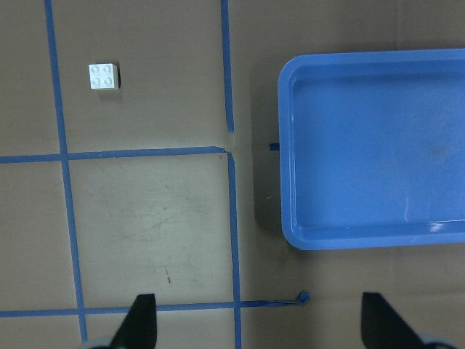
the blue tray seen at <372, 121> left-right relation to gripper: right
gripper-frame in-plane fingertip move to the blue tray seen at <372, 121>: 0.18 m right, 0.10 m up
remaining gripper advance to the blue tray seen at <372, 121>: 0.34 m
